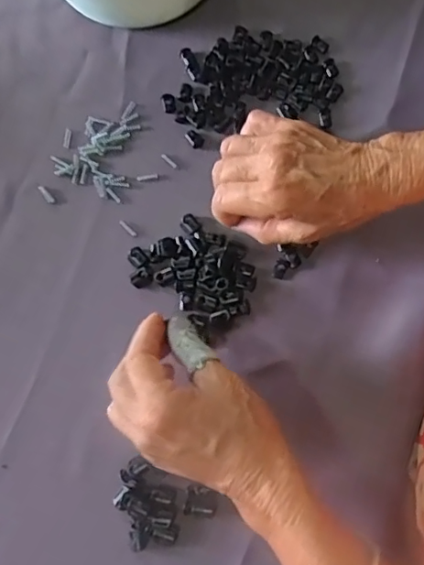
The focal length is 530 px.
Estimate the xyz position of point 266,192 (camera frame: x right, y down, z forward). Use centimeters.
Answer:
(3.4, -5.5, 32.3)

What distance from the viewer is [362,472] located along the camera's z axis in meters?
0.345

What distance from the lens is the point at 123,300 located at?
0.407 meters

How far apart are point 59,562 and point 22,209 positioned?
253 mm

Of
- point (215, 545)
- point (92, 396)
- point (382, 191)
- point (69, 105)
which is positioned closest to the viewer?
point (382, 191)

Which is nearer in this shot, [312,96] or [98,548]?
[98,548]

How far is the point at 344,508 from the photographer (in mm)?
337

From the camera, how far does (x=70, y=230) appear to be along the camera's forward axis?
0.424 m

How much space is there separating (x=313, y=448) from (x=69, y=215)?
0.821ft

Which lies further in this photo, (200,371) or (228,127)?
(228,127)

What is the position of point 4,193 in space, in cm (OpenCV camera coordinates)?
(-15.7, -6.8, 43.9)

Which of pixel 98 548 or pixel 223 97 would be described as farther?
pixel 223 97

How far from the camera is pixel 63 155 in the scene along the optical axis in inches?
17.16

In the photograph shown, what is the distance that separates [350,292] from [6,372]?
255 millimetres

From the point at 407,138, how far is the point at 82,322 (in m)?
0.263

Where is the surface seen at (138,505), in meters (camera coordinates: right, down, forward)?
(-0.047, 0.149, 0.365)

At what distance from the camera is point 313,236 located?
0.350 meters

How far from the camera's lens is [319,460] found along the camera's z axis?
1.152 ft

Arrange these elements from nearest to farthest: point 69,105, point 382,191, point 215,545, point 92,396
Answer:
point 382,191 → point 215,545 → point 92,396 → point 69,105

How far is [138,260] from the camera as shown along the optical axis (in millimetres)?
407

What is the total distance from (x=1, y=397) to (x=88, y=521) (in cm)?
10.8

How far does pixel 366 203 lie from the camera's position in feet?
1.072

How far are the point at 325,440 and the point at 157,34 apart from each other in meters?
0.340
